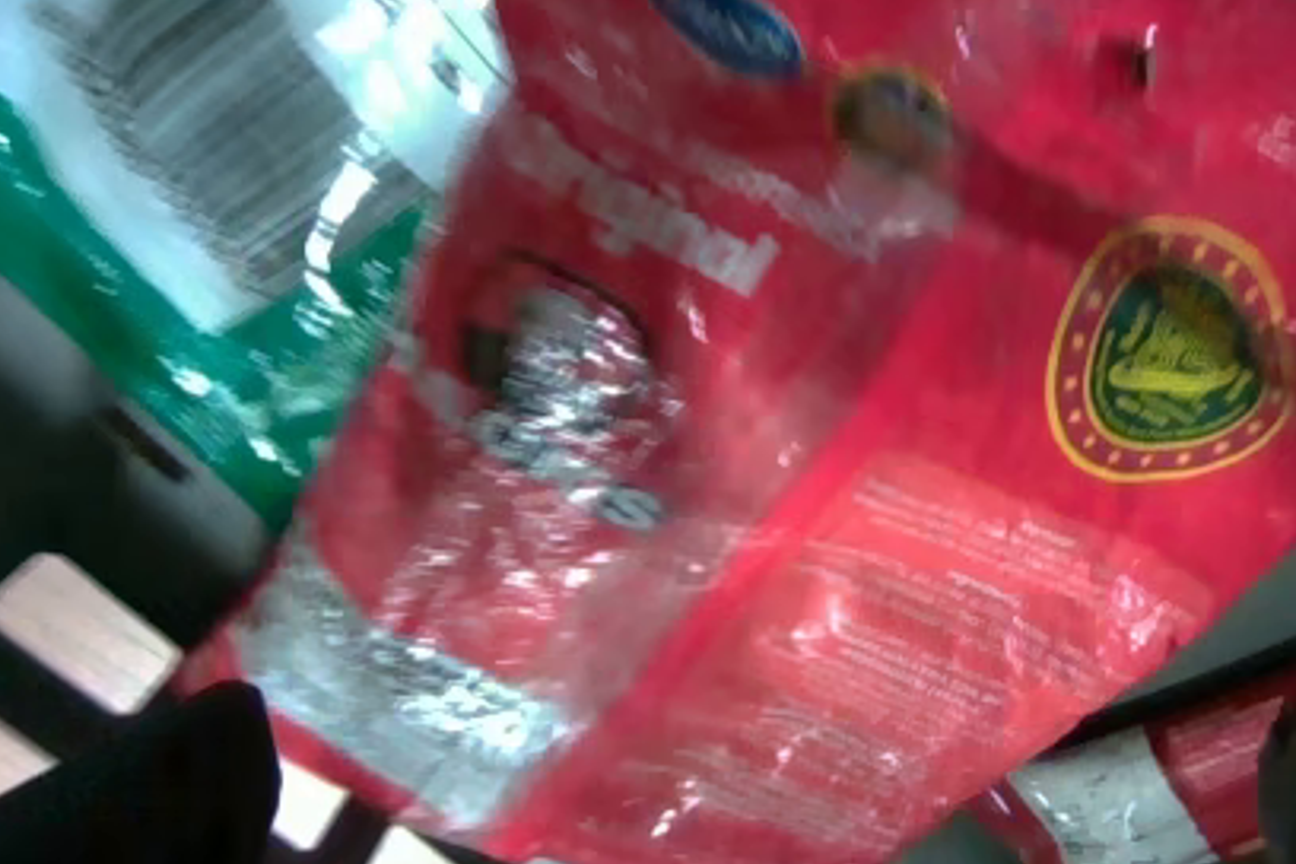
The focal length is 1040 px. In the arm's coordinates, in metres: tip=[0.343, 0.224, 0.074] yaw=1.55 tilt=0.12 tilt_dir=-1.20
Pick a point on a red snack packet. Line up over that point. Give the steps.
Red snack packet: pixel (929, 325)
Where the gripper would land: (770, 601)
Error right in the image ≈ 0.014 m
Error up in the image ≈ 0.033 m
Image right, in the arm's axes = (cos(yaw), sin(yaw)) = (cos(1.55), sin(1.55)) = (0.021, 1.000)
Image up, in the arm's axes = (-sin(yaw), cos(yaw)) = (-1.000, 0.021)
Move = error right × image right + error up × image up = 0.014 × (0.021, 1.000) + 0.033 × (-1.000, 0.021) = (-0.033, 0.015) m
New position = tip + move = (0.343, 0.224) + (-0.033, 0.015) = (0.310, 0.239) m
Length of the move = √((-0.033)² + 0.015²) = 0.036 m
Lined up before moving (within 0.02 m)? 0.036 ≥ 0.02, so no
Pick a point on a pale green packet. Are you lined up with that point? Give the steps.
Pale green packet: pixel (166, 81)
Where the gripper would land: (770, 601)
Error right in the image ≈ -0.073 m
Error up in the image ≈ 0.047 m
Image right, in the arm's axes = (cos(yaw), sin(yaw)) = (cos(1.55), sin(1.55)) = (0.021, 1.000)
Image up, in the arm's axes = (-sin(yaw), cos(yaw)) = (-1.000, 0.021)
Move = error right × image right + error up × image up = -0.073 × (0.021, 1.000) + 0.047 × (-1.000, 0.021) = (-0.049, -0.072) m
New position = tip + move = (0.343, 0.224) + (-0.049, -0.072) = (0.294, 0.152) m
Length of the move = √((-0.049)² + (-0.072)²) = 0.087 m
Lined up (within 0.02 m)? 0.087 ≥ 0.02, so no
